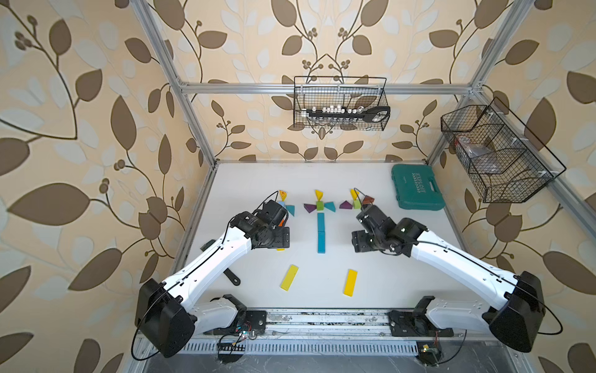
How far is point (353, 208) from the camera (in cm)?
104.3
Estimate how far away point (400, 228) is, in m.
0.55
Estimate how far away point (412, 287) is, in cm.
80.5
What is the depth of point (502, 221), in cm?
81.5
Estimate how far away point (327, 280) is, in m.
0.85
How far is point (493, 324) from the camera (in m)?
0.44
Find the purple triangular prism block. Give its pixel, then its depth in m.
(309, 208), 1.034 m
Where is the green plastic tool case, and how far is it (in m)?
(416, 187), 1.057 m
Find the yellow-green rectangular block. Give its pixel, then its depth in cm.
(290, 276), 85.8 cm
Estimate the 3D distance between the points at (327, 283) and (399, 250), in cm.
39.5
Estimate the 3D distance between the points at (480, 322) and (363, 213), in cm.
33.1
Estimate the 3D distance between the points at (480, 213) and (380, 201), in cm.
38.5
